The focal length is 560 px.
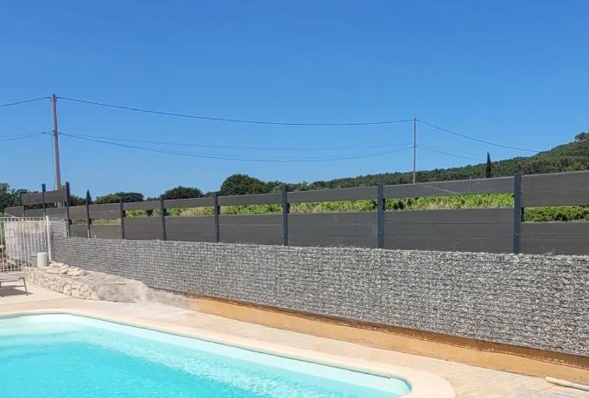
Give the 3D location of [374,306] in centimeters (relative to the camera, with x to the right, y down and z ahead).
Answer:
(125, 169, 851)

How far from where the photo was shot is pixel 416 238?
818cm

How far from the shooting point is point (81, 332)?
11583 millimetres

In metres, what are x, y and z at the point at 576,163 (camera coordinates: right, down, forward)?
(8.07, -0.92, 16.09)

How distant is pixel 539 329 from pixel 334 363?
8.57ft

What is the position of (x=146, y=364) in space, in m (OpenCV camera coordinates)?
(-2.48, 2.81, 9.12)

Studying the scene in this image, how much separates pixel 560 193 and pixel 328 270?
3.89 m

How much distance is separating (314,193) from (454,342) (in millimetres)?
3818

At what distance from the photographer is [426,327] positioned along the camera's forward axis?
304 inches

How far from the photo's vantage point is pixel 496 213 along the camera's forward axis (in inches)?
284

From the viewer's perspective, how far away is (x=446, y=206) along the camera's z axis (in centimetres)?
841

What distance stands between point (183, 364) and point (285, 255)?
8.66 feet

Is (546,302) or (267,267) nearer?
(546,302)

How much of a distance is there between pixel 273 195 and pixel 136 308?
4760 mm

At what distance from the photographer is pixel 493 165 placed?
1072 inches

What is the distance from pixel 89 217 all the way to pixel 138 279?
13.5ft

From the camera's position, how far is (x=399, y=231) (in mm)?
8404

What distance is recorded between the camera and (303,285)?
9.74m

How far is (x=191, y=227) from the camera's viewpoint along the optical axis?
12875 mm
